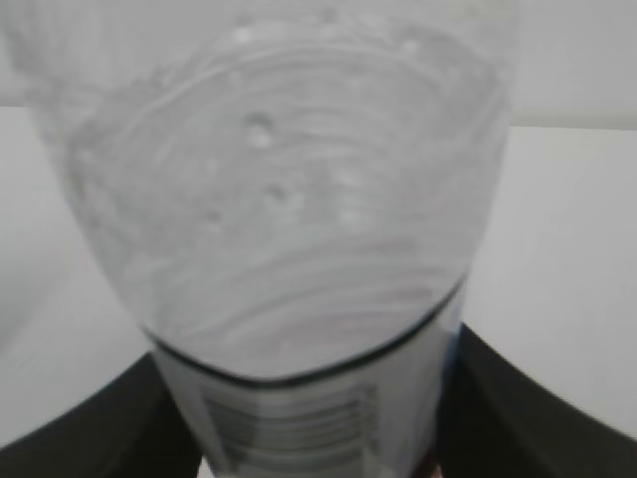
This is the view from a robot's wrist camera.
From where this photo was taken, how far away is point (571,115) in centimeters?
39.5 cm
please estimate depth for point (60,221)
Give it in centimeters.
38.5 cm
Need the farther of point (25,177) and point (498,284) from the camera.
Point (25,177)
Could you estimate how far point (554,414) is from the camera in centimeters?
6.8 cm
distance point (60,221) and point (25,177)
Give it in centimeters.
9.8 cm
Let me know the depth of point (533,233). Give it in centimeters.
31.2 cm
